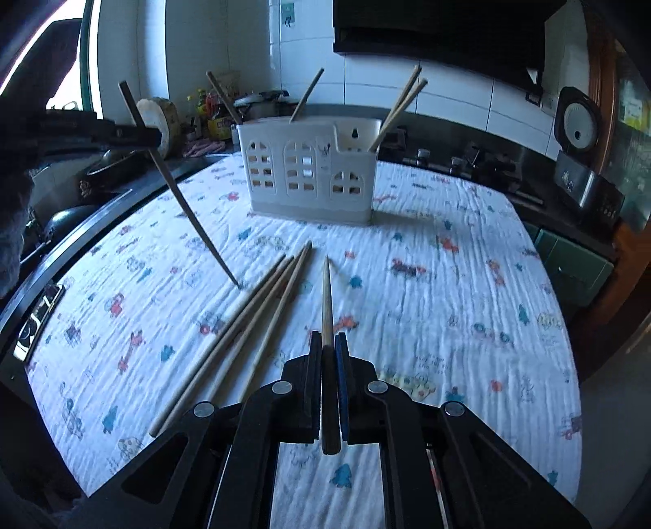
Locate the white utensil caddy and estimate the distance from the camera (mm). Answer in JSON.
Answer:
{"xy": [309, 179], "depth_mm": 317}

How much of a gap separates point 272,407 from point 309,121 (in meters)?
0.359

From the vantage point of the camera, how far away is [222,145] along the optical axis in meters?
0.783

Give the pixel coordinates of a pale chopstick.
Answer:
[326, 301]

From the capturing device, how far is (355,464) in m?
0.137

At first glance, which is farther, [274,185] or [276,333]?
[274,185]

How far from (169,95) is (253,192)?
95.5 centimetres

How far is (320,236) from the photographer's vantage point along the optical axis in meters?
0.332

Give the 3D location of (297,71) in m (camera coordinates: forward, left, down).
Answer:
(0.904, 0.131, -0.993)

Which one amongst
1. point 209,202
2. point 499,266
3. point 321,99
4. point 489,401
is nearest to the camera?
point 489,401

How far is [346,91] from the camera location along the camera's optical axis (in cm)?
92.0

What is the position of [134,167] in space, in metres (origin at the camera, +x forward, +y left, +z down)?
(0.714, 0.755, -0.439)

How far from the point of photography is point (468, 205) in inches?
16.63

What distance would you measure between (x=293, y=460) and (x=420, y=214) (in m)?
0.380

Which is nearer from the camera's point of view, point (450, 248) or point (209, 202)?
point (450, 248)

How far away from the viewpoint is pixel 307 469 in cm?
13.5

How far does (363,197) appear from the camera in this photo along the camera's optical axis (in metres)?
0.322

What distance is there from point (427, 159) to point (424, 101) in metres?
0.446

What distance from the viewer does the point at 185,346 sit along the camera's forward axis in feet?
0.675
